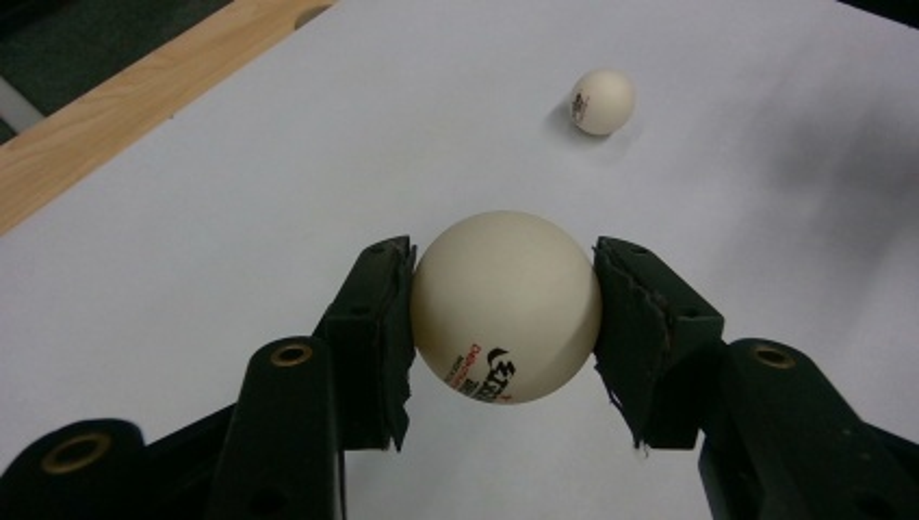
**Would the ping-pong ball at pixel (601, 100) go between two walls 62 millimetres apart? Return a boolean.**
true

